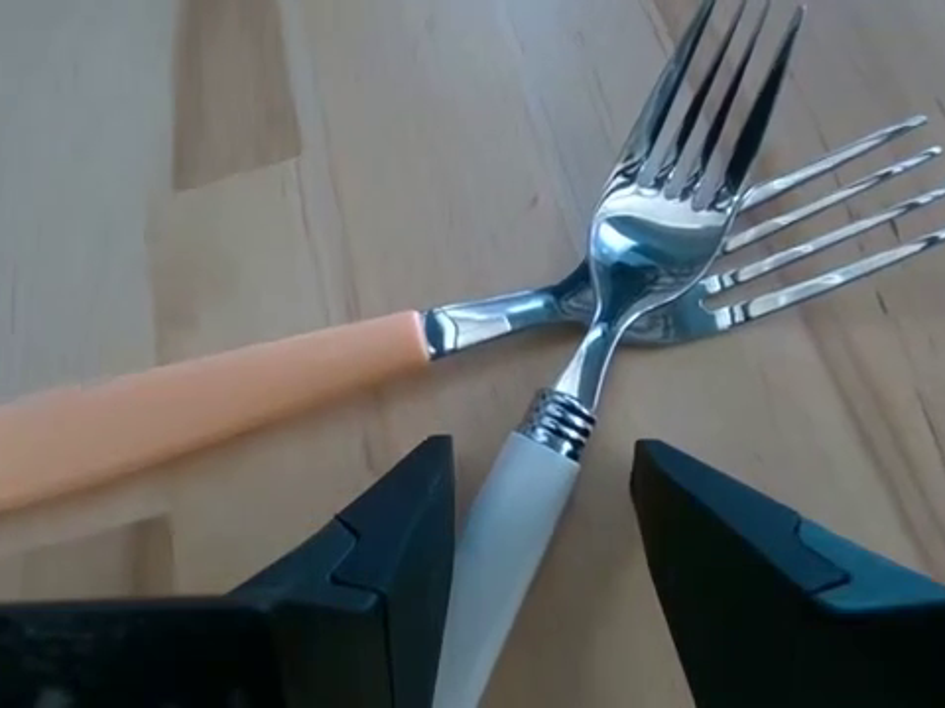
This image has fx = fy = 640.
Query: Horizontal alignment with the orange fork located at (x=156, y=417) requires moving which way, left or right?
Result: For the orange fork located at (x=156, y=417), it's left.
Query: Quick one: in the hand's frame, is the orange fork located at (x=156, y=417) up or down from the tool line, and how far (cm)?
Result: That's 0.7 centimeters up, gripper frame.
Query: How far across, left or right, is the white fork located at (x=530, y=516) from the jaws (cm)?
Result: 0.6 centimeters left, more or less.
